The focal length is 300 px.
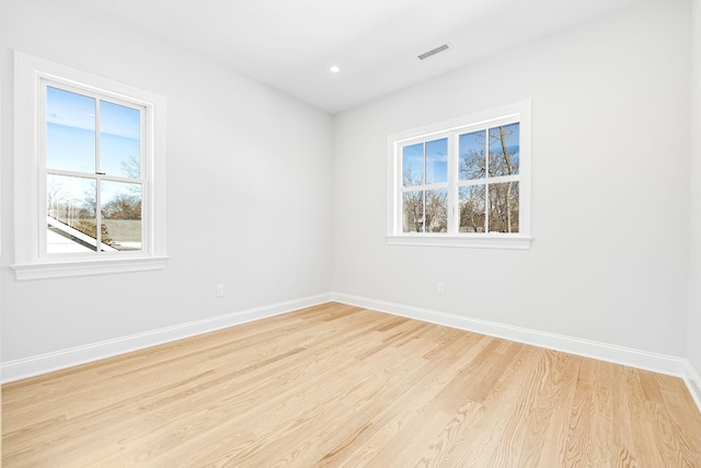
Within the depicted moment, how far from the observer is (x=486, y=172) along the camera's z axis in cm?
325

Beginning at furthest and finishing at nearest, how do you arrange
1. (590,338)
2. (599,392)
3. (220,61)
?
(220,61) > (590,338) > (599,392)

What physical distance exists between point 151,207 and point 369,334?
2428mm

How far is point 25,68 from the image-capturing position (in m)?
2.17

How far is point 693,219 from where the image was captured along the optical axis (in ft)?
6.86

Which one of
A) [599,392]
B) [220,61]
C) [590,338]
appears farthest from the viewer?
[220,61]

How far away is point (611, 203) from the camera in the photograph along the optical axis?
97.7 inches

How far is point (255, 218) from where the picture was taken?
3648 millimetres

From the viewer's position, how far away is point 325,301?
4488mm

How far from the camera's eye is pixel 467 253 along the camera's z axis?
3.28m

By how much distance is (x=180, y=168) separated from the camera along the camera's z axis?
2.99 m

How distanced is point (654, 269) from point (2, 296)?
15.5 ft

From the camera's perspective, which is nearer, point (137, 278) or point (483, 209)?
point (137, 278)

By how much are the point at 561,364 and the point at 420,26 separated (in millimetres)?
3055

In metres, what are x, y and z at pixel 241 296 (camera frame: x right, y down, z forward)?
(-1.25, 0.72, 3.48)

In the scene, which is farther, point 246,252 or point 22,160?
point 246,252

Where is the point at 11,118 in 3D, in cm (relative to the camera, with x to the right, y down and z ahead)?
(-237, -80, 212)

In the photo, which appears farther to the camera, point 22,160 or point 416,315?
point 416,315

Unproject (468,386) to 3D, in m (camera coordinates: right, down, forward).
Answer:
(0.80, 1.04, 2.08)

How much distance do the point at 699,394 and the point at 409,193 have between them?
2.94 metres

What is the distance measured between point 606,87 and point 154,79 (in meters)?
3.95

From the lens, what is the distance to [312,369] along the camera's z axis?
2.30 m

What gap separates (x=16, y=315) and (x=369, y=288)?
3328mm
